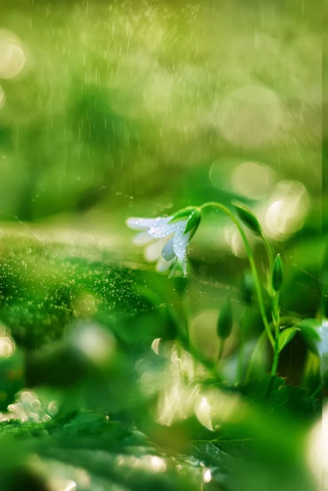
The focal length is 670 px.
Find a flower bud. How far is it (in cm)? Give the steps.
Location: (225, 321)
Opposite edges: (222, 339), (228, 299)
Size in the image = sqrt((228 - 222)**2 + (339 - 299)**2) = 40 px
Actual size ~ 1.1 cm
Distance from the camera = focal length * actual size / size in the image = 670 * 1.1 / 40 = 18.4 cm
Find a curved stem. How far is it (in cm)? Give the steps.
Location: (250, 261)
Opposite edges: (220, 203), (274, 344)
Size in the image = sqrt((274 - 220)**2 + (344 - 203)**2) = 151 px
Actual size ~ 4.3 cm
Distance from the camera = focal length * actual size / size in the image = 670 * 4.3 / 151 = 19.1 cm
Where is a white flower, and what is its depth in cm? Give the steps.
Location: (165, 237)
Opposite edges: (134, 243), (197, 226)
Size in the image = sqrt((197 - 134)**2 + (243 - 226)**2) = 65 px
Actual size ~ 1.8 cm
Distance from the camera = focal length * actual size / size in the image = 670 * 1.8 / 65 = 18.6 cm
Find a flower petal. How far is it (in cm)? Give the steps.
Location: (141, 222)
Opposite edges: (126, 224), (162, 219)
Size in the image = sqrt((162 - 126)**2 + (224 - 219)**2) = 36 px
Actual size ~ 1.1 cm
Distance from the camera = focal length * actual size / size in the image = 670 * 1.1 / 36 = 20.5 cm
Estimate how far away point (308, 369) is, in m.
0.185
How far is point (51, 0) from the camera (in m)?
0.236
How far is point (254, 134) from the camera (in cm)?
23.2
